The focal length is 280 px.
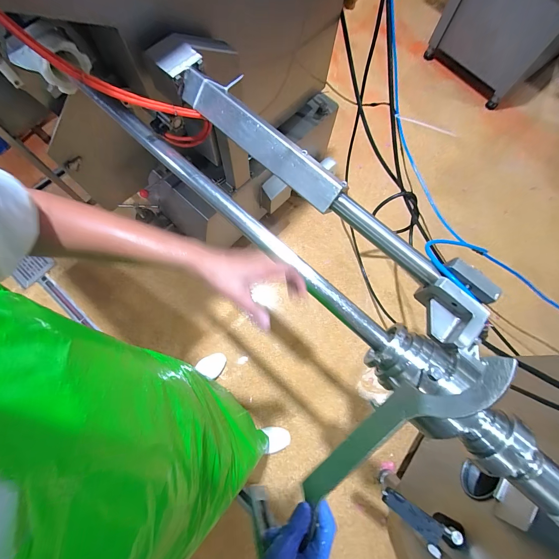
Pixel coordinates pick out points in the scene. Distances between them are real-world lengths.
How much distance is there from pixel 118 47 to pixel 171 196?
607 millimetres

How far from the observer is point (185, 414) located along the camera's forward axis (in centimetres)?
37.3

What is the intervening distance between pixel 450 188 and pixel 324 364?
124.6 cm

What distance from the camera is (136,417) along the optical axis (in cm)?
25.4

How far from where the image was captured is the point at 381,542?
119.6 cm

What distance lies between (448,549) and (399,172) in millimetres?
1227

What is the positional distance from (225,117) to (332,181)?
0.252 m

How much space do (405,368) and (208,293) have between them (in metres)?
1.205

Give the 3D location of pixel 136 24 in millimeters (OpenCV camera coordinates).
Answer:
(-292, -524, 577)

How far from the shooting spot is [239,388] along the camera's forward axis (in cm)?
137.3

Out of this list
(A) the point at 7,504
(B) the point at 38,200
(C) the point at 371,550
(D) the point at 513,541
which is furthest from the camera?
(C) the point at 371,550

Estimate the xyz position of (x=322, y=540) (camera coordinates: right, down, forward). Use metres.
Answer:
(0.047, 0.286, 0.308)

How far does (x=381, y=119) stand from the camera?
64.21 inches

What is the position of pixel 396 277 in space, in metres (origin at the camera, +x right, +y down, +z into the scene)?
(0.633, -0.009, 1.515)

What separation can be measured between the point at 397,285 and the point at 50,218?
1.492 metres

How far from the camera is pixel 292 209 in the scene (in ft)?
5.385

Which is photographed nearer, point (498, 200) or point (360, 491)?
point (360, 491)

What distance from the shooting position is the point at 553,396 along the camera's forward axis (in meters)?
0.663

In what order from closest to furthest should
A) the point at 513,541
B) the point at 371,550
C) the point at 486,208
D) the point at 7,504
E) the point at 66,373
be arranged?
1. the point at 7,504
2. the point at 66,373
3. the point at 513,541
4. the point at 371,550
5. the point at 486,208

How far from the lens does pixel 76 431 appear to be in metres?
0.189

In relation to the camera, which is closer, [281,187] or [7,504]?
[7,504]

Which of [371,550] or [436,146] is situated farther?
[436,146]

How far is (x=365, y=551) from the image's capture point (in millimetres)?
1187
